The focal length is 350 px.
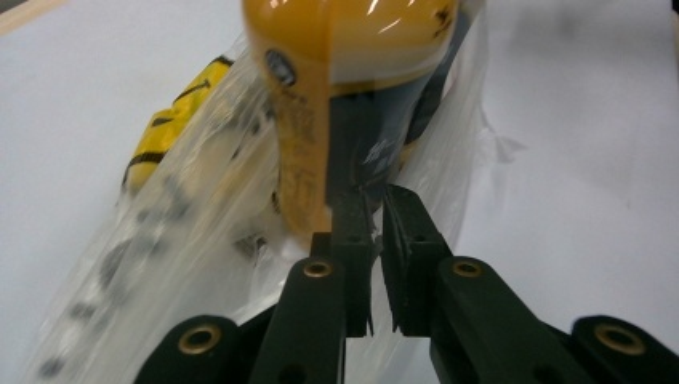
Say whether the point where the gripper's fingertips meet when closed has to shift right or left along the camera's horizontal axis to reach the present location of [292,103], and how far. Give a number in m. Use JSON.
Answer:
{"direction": "left", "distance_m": 0.023}

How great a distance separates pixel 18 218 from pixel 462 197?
249 mm

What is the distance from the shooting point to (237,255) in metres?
0.17

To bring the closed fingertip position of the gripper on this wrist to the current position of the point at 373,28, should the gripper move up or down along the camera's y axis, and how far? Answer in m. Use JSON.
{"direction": "up", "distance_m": 0.045}

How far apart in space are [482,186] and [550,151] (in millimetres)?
62

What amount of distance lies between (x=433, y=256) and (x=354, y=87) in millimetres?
47

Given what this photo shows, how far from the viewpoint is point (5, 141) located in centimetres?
21.6

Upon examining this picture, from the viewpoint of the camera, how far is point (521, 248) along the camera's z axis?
0.630 feet

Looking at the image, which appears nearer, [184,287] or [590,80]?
[184,287]

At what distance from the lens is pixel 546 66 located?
0.930 feet

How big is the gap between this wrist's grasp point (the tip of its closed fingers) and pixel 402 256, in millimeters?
38

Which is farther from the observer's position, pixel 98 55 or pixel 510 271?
pixel 98 55

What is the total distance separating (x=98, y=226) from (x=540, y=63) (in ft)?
1.10

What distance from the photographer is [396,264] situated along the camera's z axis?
0.260 feet

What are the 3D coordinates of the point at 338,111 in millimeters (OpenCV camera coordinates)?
(0, -23, 97)

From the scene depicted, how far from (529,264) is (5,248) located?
0.904 feet

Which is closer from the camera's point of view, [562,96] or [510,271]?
[510,271]

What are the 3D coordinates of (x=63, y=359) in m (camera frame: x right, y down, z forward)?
(-0.121, 0.073, 0.151)

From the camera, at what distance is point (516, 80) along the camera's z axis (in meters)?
0.27

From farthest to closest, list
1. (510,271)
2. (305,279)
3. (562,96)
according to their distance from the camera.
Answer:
(562,96)
(510,271)
(305,279)

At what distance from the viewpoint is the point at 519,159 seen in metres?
0.23

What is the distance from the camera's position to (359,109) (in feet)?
0.32

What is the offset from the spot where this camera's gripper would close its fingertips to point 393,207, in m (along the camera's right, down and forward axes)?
(0.004, -0.004, -0.024)

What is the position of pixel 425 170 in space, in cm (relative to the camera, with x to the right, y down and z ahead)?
(5.3, -1.4, 21.5)

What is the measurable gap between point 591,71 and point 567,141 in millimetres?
93

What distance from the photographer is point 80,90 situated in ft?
0.81

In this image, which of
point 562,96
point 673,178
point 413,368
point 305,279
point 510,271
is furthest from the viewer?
point 562,96
